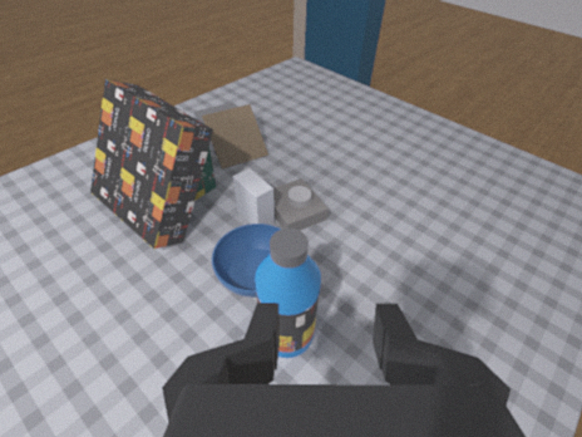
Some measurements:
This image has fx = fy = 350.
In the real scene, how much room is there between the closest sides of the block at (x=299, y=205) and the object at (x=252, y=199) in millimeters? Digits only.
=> 6
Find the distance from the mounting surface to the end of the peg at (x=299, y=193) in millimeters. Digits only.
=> 12
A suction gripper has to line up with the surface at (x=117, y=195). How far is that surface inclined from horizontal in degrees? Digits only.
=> 61
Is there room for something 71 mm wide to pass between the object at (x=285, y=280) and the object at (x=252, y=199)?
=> yep
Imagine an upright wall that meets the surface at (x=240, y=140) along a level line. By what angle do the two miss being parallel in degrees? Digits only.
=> 47
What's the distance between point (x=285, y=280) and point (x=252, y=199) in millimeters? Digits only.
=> 187
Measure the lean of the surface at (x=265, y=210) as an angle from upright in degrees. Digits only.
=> 0
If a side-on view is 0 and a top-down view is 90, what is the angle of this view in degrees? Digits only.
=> 46
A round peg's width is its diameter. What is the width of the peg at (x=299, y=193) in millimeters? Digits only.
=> 32
